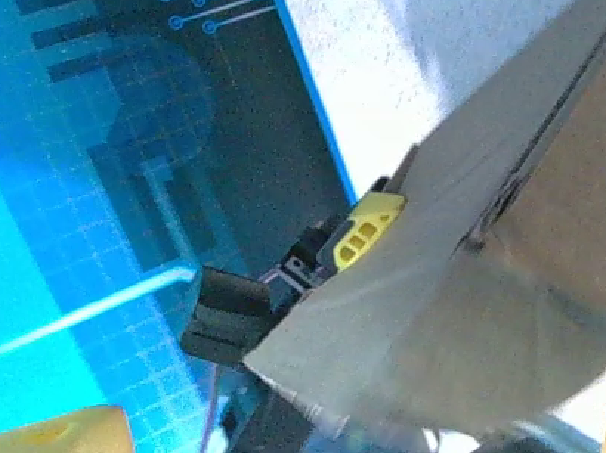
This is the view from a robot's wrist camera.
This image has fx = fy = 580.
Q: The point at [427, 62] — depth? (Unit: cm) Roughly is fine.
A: 46 cm
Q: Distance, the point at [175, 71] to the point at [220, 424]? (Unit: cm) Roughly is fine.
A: 48 cm
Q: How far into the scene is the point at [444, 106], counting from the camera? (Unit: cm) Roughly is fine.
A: 47 cm
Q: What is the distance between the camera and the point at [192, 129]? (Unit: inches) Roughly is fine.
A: 31 in
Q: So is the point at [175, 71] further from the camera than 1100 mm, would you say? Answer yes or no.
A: no
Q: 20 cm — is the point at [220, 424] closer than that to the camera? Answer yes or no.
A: no
